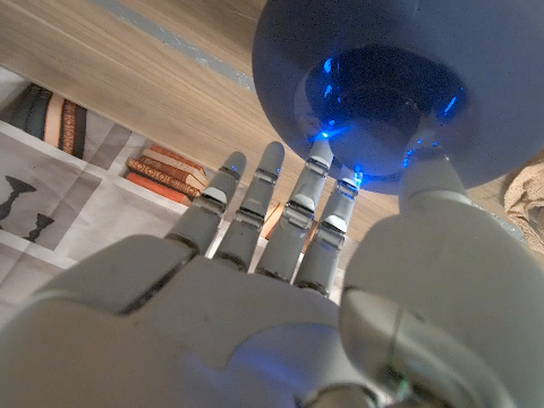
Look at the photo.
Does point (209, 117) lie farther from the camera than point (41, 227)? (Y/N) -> N.
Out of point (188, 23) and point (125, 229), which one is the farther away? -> point (125, 229)
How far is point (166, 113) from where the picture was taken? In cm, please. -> 41.1
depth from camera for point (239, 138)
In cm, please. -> 39.6
